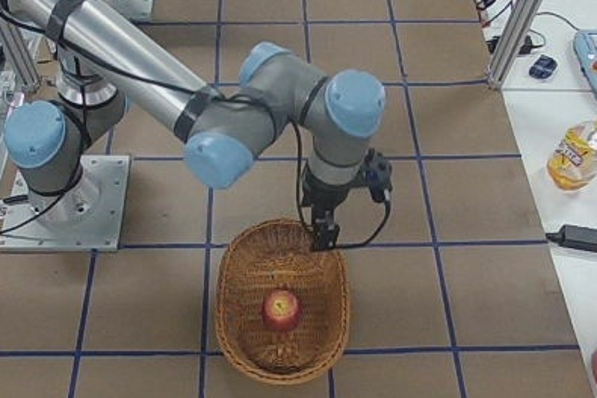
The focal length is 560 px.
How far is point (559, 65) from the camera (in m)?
1.558
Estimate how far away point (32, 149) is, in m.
1.015
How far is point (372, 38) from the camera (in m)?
1.506
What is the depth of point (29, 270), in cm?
115.5
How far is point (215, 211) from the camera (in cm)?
122.7
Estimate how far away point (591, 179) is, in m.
1.342
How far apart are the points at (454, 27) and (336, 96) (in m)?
1.017
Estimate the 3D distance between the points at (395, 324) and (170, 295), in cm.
45.1
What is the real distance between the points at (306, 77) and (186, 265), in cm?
53.7
